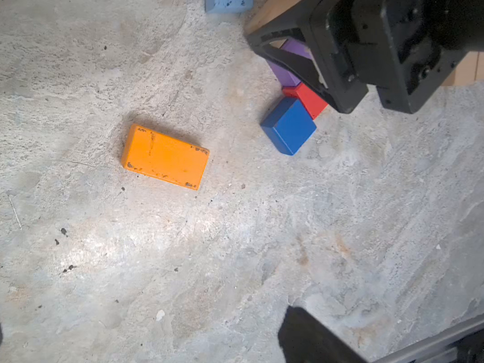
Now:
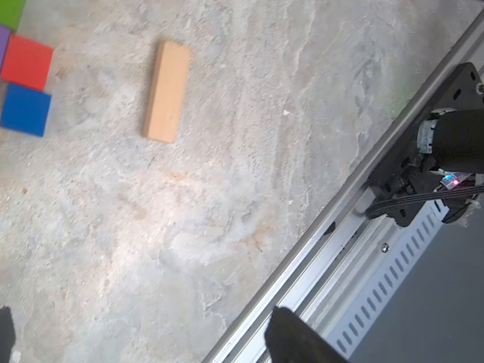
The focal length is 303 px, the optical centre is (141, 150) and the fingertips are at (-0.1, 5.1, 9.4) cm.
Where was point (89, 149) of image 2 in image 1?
[301, 183]
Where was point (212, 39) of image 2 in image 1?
[427, 153]
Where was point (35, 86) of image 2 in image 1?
[311, 113]
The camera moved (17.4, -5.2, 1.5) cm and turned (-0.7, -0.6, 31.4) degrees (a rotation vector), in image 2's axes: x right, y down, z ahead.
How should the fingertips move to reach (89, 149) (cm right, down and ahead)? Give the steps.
Match in image 1: (301, 183)
Lens distortion: small
Without the rotation = (301, 183) rotated by (0.7, 0.6, -31.4) degrees = (298, 90)
Disparity in x = 298 - 89 = 209 px
Pixels from centre = 298 - 141 = 157 px
Depth = (focal length × move right - pixels from centre × move ahead) / disparity = (303 × 17.4 - 157 × 1.5) / 209 = (5272.2 - 235.5) / 209 = 5036.7 / 209 = 24.1 cm
Right of the camera = (x - centre x) × depth / focal length = (89 - 141) × 24.1 / 303 = -4.1 cm
Down from the camera = (y - centre y) × depth / focal length = (149 - 150) × 24.1 / 303 = -0.1 cm
Offset = (right, down, depth) - fingertips = (-4.1, -0.1, 24.1) - (-0.1, 5.1, 9.4) = (-4.0, -5.2, 14.7) cm
Between the fingers? no
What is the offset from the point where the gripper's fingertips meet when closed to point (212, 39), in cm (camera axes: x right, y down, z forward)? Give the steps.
Match in image 1: (427, 153)
Lens distortion: small
Without the rotation = (427, 153) rotated by (0.7, 0.6, -31.4) degrees = (392, -3)
Disparity in x = 392 - 212 = 180 px
Pixels from centre = 392 - 141 = 251 px
Depth = (focal length × move right - pixels from centre × move ahead) / disparity = (303 × 17.4 - 251 × 1.5) / 180 = (5272.2 - 376.5) / 180 = 4895.7 / 180 = 27.2 cm
Right of the camera ≈ 6.4 cm
Down from the camera ≈ -9.4 cm
Offset = (right, down, depth) - fingertips = (6.4, -9.4, 27.2) - (-0.1, 5.1, 9.4) = (6.5, -14.5, 17.8) cm
Between the fingers? no
